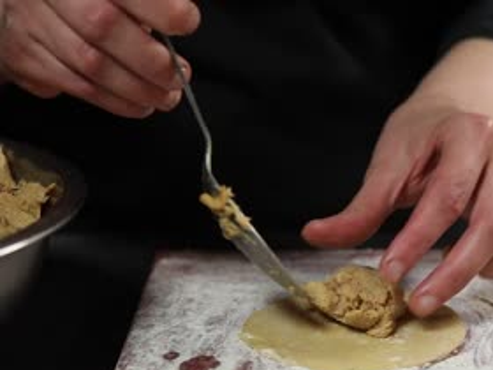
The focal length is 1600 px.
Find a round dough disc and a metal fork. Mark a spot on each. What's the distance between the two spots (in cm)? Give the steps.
Round dough disc: at (349, 342), depth ~ 73.3 cm
Metal fork: at (245, 228), depth ~ 71.9 cm
Difference in the image plane ~ 7.0 cm
Depth difference = 73.3 - 71.9 = 1.4 cm
Distance = sqrt(difference in the image plane**2 + depth difference**2) = sqrt(7.0**2 + 1.4**2) = 7.1 cm
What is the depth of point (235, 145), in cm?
87.1
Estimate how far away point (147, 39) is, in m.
0.685
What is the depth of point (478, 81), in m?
0.857
